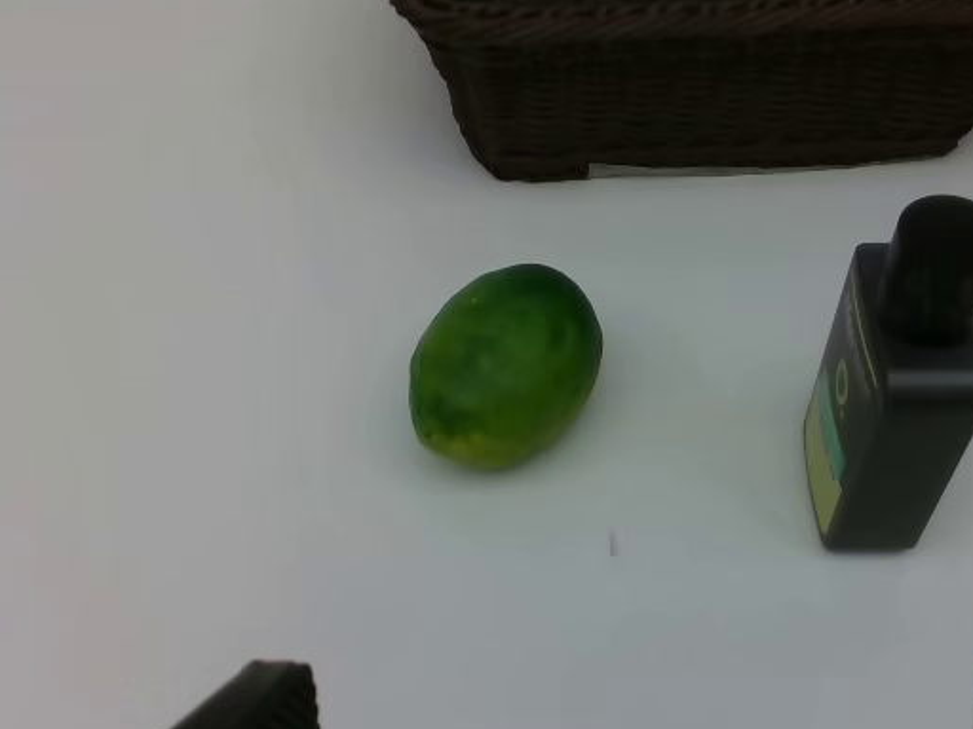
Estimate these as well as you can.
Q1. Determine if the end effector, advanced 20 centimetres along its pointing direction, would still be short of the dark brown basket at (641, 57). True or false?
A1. true

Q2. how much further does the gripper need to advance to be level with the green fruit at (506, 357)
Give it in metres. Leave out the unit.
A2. 0.27

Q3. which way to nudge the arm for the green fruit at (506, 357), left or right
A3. left

